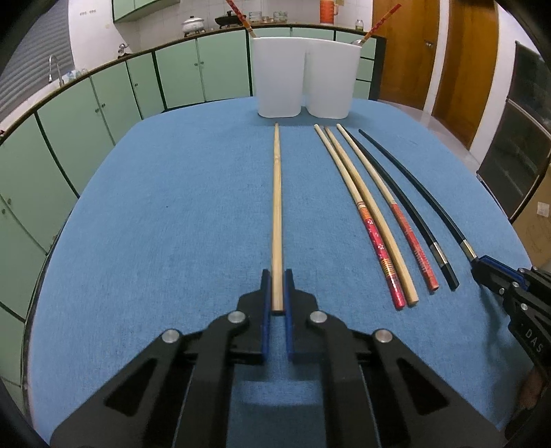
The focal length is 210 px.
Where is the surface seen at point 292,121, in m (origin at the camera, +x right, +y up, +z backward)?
(0.022, 0.147, -0.273)

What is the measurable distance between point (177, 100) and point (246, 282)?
90.56 inches

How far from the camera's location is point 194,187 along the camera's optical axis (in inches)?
7.31

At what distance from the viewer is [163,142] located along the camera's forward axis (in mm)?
256

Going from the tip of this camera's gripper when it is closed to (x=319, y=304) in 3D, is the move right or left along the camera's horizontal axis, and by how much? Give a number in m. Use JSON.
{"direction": "right", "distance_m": 0.025}

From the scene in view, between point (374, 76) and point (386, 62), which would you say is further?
point (386, 62)

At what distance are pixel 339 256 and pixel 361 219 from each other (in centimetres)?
4.1

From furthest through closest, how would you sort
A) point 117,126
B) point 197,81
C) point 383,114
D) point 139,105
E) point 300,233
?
1. point 197,81
2. point 139,105
3. point 117,126
4. point 383,114
5. point 300,233

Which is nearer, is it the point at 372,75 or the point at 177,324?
the point at 177,324

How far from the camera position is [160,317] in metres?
0.11

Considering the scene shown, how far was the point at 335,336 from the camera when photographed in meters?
0.07

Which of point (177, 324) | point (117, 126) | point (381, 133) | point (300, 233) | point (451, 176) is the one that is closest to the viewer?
point (177, 324)

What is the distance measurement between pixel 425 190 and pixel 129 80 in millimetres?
2021

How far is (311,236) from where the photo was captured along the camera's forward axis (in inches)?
5.80

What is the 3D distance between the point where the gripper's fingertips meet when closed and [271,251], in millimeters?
20

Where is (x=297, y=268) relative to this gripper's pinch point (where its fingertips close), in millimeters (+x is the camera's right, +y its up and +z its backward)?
(13, 7, -1)

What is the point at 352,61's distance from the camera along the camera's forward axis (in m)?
0.21

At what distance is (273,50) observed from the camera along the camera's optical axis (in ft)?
0.64

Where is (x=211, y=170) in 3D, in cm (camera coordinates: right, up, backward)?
(-6.5, 5.6, -20.2)

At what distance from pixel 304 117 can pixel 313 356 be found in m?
0.30

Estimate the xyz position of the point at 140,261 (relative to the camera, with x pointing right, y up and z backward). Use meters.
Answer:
(-0.104, -0.027, -0.135)

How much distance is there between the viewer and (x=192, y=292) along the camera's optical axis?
0.12 metres

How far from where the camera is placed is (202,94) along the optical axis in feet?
5.58

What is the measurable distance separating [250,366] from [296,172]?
165 mm

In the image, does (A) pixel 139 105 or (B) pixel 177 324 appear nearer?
(B) pixel 177 324

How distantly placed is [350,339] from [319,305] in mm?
52

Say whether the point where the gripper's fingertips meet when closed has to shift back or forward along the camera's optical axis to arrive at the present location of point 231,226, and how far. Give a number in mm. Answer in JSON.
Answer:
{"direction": "forward", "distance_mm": 24}
